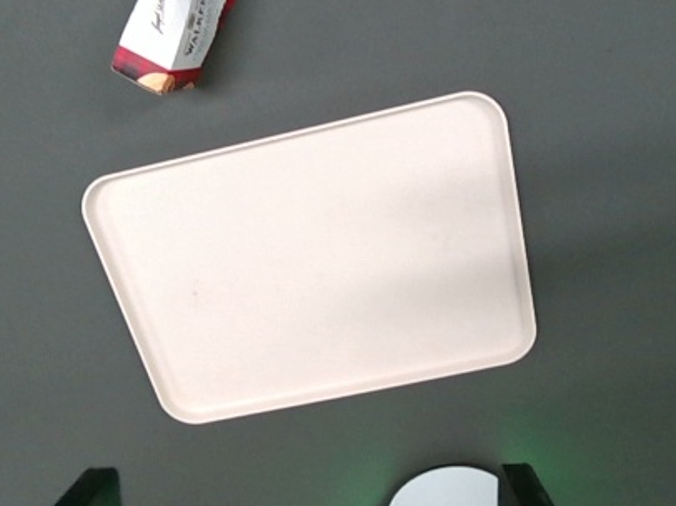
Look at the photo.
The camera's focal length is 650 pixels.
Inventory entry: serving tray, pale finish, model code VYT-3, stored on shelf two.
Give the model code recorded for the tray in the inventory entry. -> VYT-3
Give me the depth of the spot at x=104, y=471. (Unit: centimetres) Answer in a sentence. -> From where the picture was taken, the spot at x=104, y=471 is about 14.2 centimeters away.
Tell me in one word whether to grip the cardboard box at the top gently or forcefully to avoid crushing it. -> Gently
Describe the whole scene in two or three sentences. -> An empty, pale rectangular tray with rounded corners lies at an angle on a dark grey surface. Part of a red and white box shows at the top edge, and a white rounded object is partly visible at the bottom. Dark gripper fingers poke in at the bottom edge, with a faint green glow nearby.
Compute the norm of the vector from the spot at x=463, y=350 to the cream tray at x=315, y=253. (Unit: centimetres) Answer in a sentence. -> The segment joining the spot at x=463, y=350 and the cream tray at x=315, y=253 has a length of 17.1 centimeters.
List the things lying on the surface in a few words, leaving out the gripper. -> Tray, box, white rounded object
